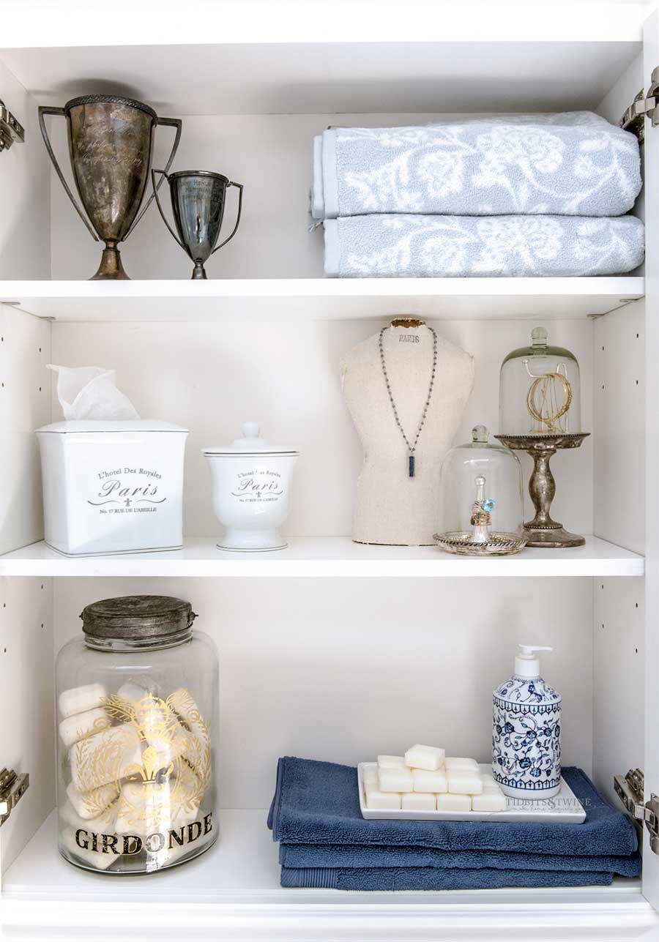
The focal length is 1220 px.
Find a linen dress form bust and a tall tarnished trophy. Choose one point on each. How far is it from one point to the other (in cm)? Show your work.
Linen dress form bust: at (384, 440), depth: about 135.5 cm
Tall tarnished trophy: at (108, 167), depth: about 125.3 cm
Gap in the image plane: about 40.0 cm
Depth gap = 135.5 - 125.3 = 10.2 cm
Total distance = sqrt(gap in the image plane^2 + depth gap^2) = sqrt(40.0^2 + 10.2^2) = 41.3 cm
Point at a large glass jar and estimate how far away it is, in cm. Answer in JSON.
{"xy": [137, 737], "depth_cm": 124.7}
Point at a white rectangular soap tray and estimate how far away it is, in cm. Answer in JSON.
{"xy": [512, 813], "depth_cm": 125.8}
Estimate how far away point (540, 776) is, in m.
1.293
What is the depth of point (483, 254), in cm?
123.2
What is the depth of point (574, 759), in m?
1.418
